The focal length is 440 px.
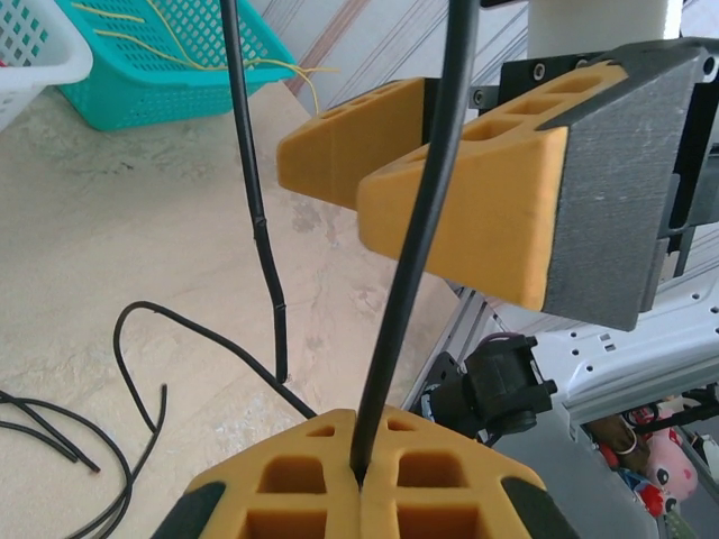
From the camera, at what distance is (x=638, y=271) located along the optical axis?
0.095 meters

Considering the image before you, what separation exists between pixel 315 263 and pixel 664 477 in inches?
30.13

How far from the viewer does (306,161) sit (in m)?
0.153

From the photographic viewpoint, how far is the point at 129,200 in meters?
0.403

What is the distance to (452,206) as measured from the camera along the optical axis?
8.3 centimetres

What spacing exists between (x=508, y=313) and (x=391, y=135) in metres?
0.681

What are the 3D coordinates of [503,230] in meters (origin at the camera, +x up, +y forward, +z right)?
(0.007, 0.081, 0.028)

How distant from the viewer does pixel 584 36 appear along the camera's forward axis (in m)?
0.137

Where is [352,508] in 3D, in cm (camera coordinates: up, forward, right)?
(-3.2, 5.7, 0.0)

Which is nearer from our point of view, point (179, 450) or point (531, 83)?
point (531, 83)

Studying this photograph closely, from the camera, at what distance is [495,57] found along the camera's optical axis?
63.6 centimetres

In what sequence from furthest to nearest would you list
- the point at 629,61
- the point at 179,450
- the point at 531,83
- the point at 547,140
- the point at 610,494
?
the point at 610,494 → the point at 179,450 → the point at 531,83 → the point at 629,61 → the point at 547,140

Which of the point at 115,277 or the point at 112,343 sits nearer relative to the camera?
the point at 112,343

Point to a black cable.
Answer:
(410, 258)

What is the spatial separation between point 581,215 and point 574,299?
0.71 inches

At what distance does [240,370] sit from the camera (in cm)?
38.9

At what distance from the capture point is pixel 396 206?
86mm

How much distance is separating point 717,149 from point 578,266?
0.194 feet
